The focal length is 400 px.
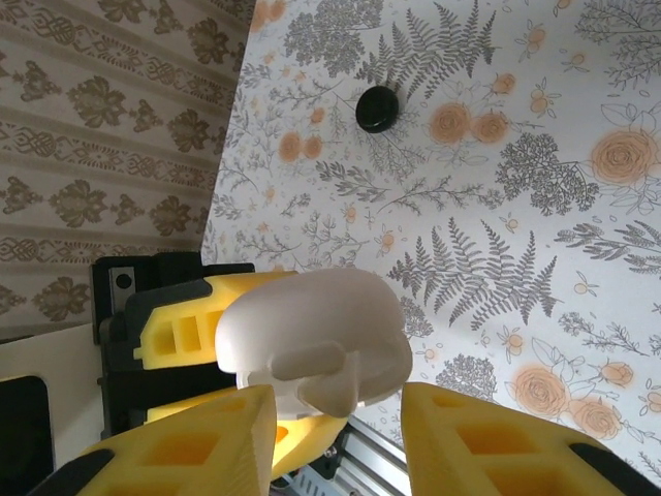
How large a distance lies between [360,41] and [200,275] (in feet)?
1.280

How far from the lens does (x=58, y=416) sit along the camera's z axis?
0.135 meters

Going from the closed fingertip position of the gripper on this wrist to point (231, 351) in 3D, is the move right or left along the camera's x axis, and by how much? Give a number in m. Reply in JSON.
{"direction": "left", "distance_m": 0.024}

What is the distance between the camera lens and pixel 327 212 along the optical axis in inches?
18.88

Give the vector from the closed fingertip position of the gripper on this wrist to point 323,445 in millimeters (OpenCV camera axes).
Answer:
(-4, 23, 26)

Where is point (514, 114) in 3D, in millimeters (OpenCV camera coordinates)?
(159, -117, 352)

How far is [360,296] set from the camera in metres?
0.088

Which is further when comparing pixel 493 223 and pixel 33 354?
pixel 493 223

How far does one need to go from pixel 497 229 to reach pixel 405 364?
292 mm

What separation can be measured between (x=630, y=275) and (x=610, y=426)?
0.371 ft

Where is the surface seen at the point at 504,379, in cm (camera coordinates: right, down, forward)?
(14.7, 11.4, 34.5)

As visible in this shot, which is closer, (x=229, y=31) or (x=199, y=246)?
(x=229, y=31)

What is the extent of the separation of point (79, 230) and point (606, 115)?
25.05 inches

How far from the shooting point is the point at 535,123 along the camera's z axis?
341mm

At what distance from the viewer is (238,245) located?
1.911ft

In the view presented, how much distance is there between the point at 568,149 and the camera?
32.5 cm

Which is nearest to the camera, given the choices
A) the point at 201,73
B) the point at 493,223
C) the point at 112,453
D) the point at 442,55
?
the point at 112,453

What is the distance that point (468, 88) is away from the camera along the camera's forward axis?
1.246 ft

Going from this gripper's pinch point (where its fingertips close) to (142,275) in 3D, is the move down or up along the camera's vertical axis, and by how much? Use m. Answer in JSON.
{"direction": "up", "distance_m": 0.024}

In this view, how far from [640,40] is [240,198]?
0.472m

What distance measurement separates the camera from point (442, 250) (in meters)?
0.387

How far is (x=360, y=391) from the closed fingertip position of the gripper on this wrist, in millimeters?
6

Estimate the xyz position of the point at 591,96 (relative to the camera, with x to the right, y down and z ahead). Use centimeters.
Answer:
(20.4, -12.0, 31.6)

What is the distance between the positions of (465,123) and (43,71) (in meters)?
0.504

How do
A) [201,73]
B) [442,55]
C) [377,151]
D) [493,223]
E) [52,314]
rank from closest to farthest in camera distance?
[493,223], [442,55], [377,151], [52,314], [201,73]

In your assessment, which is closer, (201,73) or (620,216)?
(620,216)

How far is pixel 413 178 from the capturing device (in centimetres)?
41.1
